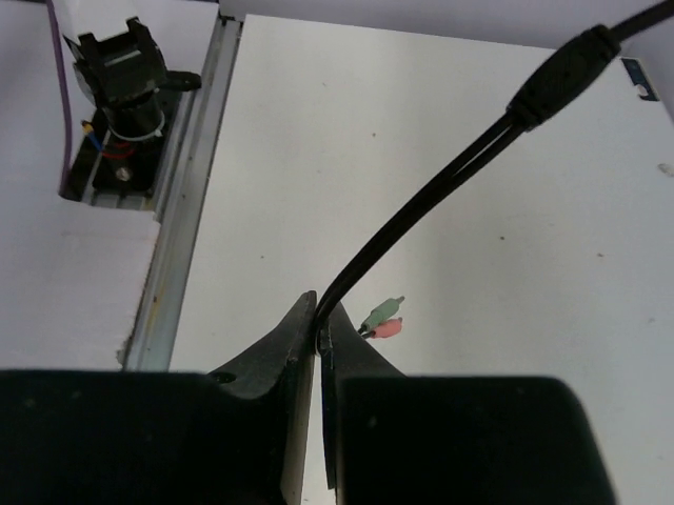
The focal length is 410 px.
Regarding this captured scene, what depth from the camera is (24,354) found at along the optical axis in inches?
15.15

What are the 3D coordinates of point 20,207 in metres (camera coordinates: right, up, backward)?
(-0.357, 0.058, -0.460)

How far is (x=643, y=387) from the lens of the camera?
43.3cm

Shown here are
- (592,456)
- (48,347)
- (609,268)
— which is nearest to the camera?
(592,456)

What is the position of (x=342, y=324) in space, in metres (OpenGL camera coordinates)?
(0.001, -0.018, -0.113)

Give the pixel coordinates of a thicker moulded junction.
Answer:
(558, 79)

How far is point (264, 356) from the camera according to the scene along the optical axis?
0.09 metres

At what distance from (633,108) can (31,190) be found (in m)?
0.87

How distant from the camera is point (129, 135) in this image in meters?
0.49

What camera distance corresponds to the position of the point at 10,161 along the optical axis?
0.49 m

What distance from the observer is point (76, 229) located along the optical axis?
0.45m

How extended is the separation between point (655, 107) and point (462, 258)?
47.9cm

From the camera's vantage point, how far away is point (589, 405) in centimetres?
41.8

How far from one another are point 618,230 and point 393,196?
0.30 metres

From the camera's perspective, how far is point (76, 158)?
0.50 meters

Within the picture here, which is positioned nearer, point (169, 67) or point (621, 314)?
point (621, 314)

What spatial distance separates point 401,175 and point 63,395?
53.2 cm

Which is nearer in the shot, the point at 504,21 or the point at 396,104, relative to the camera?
the point at 396,104

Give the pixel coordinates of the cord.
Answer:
(409, 215)
